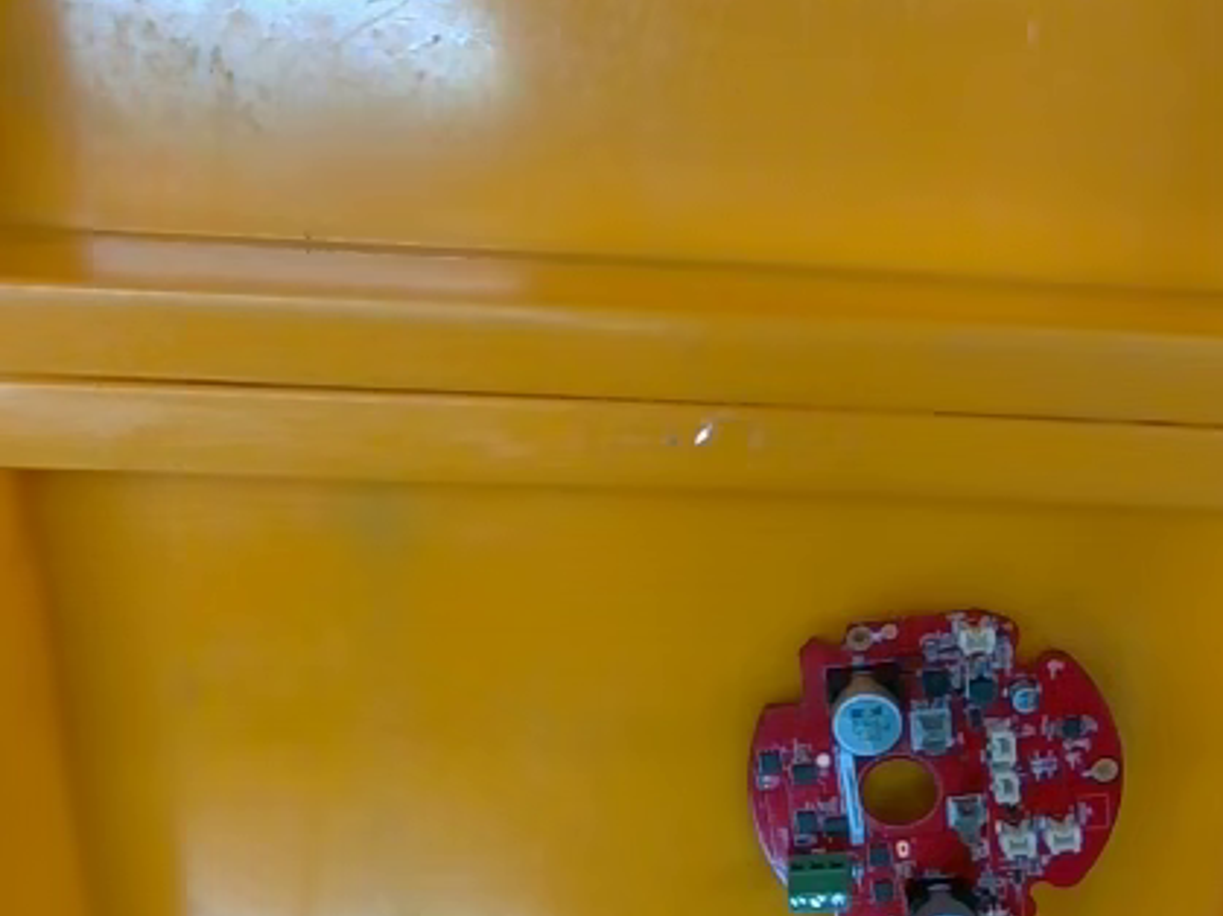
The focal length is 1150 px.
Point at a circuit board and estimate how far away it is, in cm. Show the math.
Pixel: (1005, 777)
Opposite edges: (778, 703), (1094, 861)
Apparent size = sqrt((1094 - 778)^2 + (861 - 703)^2) = 353 px
True size: about 8.9 cm
Distance = focal length * true size / apparent size = 1150 * 8.9 / 353 = 29.0 cm
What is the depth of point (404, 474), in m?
0.195
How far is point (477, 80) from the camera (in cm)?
23.1
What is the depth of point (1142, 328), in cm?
19.9
